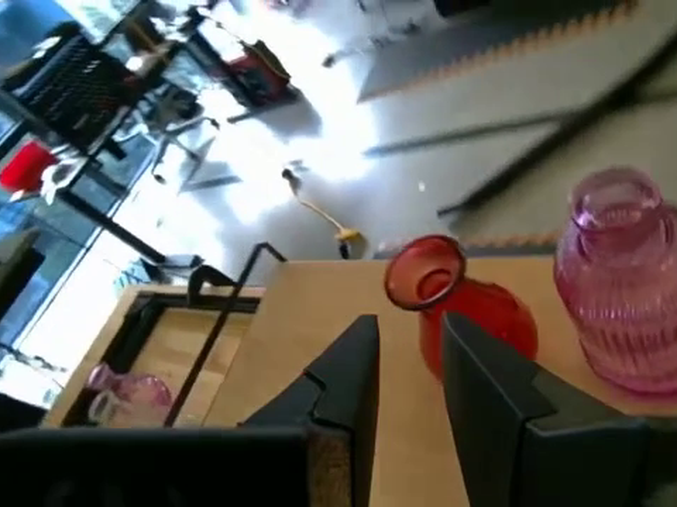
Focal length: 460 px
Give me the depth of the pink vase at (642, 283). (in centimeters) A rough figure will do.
17

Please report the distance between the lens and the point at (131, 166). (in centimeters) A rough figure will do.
379

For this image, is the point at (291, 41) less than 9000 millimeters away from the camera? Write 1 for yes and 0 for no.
1

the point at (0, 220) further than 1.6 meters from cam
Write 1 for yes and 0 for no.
1

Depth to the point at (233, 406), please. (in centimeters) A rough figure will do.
39

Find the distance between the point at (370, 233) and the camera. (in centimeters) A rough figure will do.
201

